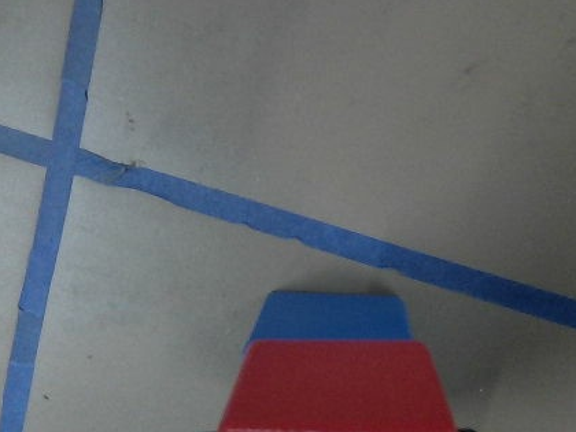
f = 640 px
What's the depth to the spot at pixel <497, 280>? [centimeters] Leave out the unit.
=> 21.9
How far away from the viewer does the spot at pixel <248, 195> sit? [centimeters] Leave out the unit.
=> 22.1
how far away is the spot at pixel <456, 218> from the spot at pixel <412, 52>
[centimeters] Leave out the unit.
=> 5.7
The spot at pixel <506, 320> — depth? [centimeters] Leave out the unit.
=> 22.2
Give me the range from the camera to the spot at pixel <307, 305>. [centimeters] Leave out the unit.
=> 21.6
